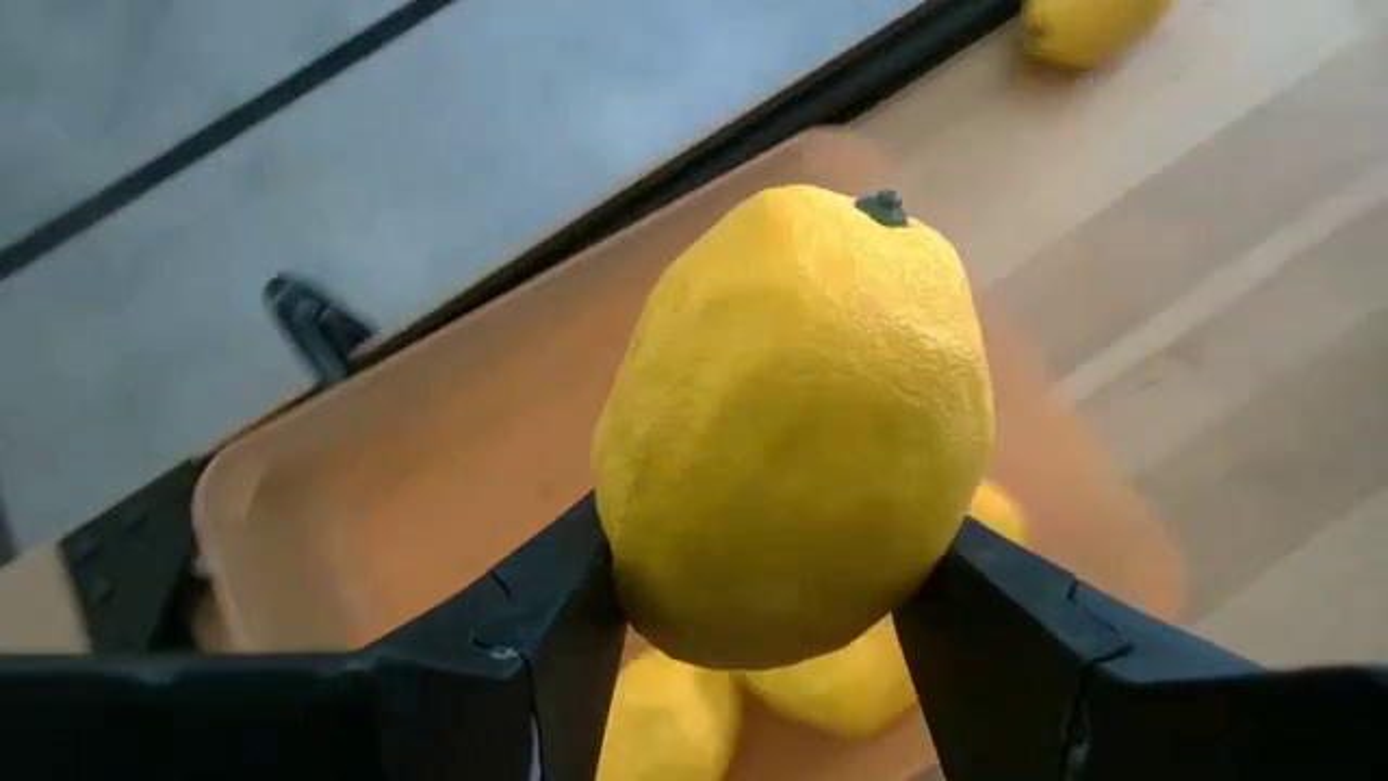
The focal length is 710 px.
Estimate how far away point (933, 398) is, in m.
0.075
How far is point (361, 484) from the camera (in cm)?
29.1
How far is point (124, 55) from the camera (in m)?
1.572
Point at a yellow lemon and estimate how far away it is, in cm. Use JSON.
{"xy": [792, 437], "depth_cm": 7.5}
